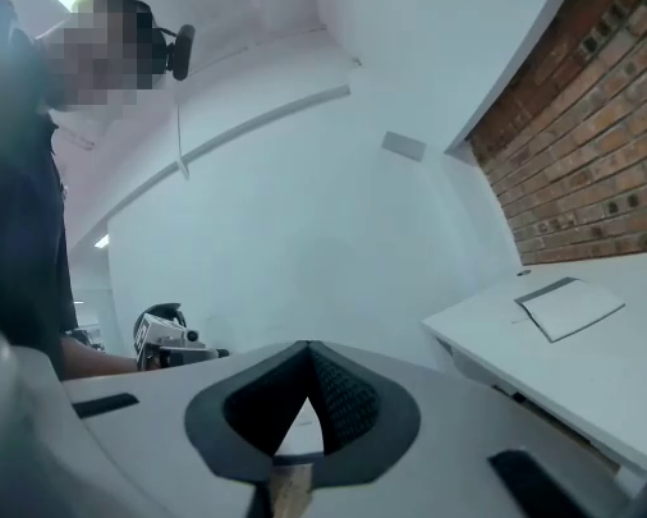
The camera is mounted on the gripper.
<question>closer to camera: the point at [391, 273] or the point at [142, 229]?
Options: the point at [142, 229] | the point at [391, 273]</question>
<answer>the point at [391, 273]</answer>
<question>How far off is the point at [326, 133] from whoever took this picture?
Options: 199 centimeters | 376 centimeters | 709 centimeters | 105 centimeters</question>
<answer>105 centimeters</answer>
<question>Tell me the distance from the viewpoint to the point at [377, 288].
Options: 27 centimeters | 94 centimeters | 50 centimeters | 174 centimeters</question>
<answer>94 centimeters</answer>
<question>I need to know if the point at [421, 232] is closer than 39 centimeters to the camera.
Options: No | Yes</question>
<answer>No</answer>
